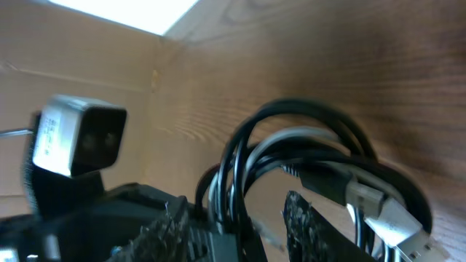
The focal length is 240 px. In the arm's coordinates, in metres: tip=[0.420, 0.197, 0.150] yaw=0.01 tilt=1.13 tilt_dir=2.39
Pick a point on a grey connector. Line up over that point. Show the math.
Grey connector: pixel (395, 225)
Where the gripper would land: (346, 208)
Offset right in the image ≈ 0.020 m
Offset up in the image ≈ -0.008 m
Image right, in the arm's axes = (cos(yaw), sin(yaw)) = (cos(0.01), sin(0.01)) = (1.000, 0.010)
Image up, in the arm's axes = (-sin(yaw), cos(yaw)) = (-0.010, 1.000)
Move = offset right * image right + offset up * image up = 0.020 * (1.000, 0.010) + (-0.008) * (-0.010, 1.000) = (0.020, -0.008) m
Target = tip + move = (0.420, 0.197) + (0.020, -0.008) = (0.440, 0.189) m
Distance to move = sqrt(0.020^2 + (-0.008)^2) = 0.022 m
Lined up before the move (within 0.02 m)? 0.022 >= 0.02, so no
